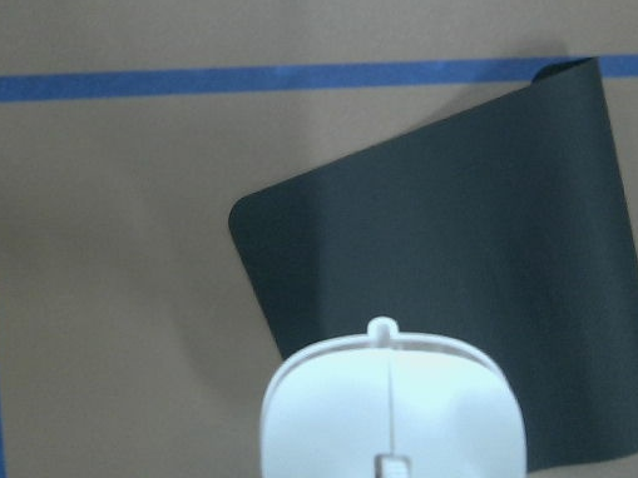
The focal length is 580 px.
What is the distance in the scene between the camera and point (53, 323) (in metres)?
0.24

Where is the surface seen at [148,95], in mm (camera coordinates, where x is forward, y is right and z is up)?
(233, -68, 57)

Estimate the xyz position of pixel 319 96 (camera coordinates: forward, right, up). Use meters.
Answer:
(0.239, 0.000, 0.059)

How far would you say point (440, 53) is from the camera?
24.1 cm

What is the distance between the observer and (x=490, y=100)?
0.24 m

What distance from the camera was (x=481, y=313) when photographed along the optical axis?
252 millimetres

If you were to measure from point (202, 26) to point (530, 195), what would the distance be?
0.15 metres

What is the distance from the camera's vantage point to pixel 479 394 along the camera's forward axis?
146mm

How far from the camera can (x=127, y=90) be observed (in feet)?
0.76

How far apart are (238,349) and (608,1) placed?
220mm

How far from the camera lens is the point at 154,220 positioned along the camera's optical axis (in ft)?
0.79

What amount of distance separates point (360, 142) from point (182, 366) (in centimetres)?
12.0

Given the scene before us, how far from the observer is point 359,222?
24.4 cm

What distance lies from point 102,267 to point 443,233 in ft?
0.46

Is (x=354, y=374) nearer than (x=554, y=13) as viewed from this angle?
Yes

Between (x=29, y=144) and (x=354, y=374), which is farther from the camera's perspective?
(x=29, y=144)

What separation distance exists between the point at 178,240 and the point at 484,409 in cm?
14.4

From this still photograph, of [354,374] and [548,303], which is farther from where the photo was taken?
[548,303]

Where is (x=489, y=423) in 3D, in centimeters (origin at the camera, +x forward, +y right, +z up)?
(14.7, 4.3, -4.7)

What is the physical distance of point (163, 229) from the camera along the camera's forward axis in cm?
24.1

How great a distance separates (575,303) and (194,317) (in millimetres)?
163
